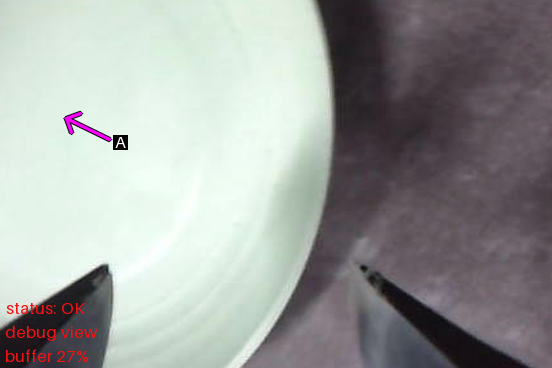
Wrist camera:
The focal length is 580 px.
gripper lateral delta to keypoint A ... left by 6.1cm
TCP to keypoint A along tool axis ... 8.2cm
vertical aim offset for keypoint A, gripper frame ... up by 1.5cm
